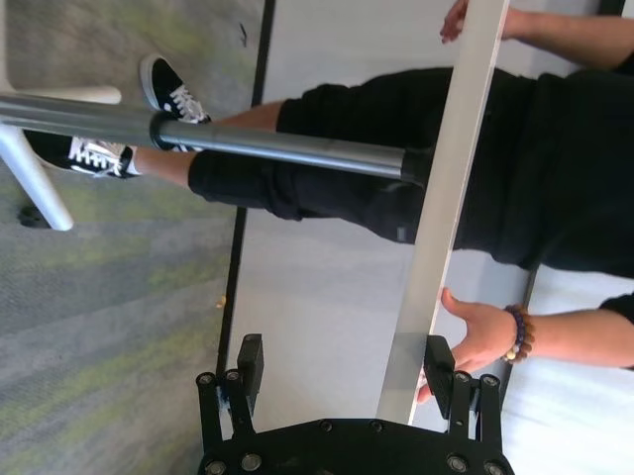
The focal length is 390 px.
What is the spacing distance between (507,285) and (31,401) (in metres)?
1.243

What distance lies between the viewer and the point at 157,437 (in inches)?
50.44

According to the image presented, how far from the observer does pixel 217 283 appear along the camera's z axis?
142.1 centimetres

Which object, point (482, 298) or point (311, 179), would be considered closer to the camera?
point (311, 179)

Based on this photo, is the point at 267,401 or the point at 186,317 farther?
the point at 267,401

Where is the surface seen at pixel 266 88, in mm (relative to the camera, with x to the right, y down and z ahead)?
(-179, -541, 1393)

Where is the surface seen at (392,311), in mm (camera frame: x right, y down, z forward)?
(247, 233, 1274)

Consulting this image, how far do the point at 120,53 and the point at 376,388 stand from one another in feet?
3.962

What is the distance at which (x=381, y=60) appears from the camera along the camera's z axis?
4.015 feet

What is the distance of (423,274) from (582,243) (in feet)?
1.835

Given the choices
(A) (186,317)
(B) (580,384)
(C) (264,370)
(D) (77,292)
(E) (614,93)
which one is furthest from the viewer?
(C) (264,370)

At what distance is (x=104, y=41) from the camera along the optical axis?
833mm

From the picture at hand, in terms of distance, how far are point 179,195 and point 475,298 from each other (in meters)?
0.937

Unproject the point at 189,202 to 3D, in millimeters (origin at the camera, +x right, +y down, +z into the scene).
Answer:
(-391, -115, 1199)

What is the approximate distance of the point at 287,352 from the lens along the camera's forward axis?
1.429m

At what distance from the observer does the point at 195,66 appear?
3.621 ft

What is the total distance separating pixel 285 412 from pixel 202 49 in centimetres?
125.5

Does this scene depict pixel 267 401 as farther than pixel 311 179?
Yes

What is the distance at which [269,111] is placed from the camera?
902 mm

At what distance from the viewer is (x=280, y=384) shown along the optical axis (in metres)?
1.451

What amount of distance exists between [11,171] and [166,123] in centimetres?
46.2

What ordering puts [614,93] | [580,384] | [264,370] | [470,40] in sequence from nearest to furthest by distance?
[470,40] → [614,93] → [580,384] → [264,370]

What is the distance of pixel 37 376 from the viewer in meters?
0.849
